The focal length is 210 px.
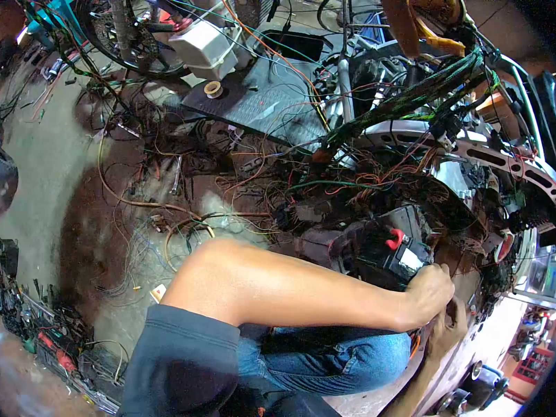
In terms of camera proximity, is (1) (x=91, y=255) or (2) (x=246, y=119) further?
(1) (x=91, y=255)

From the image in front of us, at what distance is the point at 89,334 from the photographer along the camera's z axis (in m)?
0.473

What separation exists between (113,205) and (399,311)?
792 millimetres

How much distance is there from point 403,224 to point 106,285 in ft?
2.994

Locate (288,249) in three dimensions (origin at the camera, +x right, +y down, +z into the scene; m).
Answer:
(0.035, 0.127, 0.654)

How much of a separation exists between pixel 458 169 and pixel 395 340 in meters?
0.407

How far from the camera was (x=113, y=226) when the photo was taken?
548 mm

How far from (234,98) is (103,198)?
21.94 inches

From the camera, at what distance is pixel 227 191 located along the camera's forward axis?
2.079ft

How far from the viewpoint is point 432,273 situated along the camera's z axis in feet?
0.819

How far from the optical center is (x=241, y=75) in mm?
427

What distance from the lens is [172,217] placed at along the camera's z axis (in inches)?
23.60

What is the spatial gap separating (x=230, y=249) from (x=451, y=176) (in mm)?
474

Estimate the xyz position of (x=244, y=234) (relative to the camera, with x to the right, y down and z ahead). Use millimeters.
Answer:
(-99, 77, 631)

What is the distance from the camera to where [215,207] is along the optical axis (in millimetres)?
624

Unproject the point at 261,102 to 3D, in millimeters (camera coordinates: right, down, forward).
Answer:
(-31, -222, 409)

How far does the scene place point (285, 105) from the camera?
0.400 meters

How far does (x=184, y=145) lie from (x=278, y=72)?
1.208ft

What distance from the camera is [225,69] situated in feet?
0.839
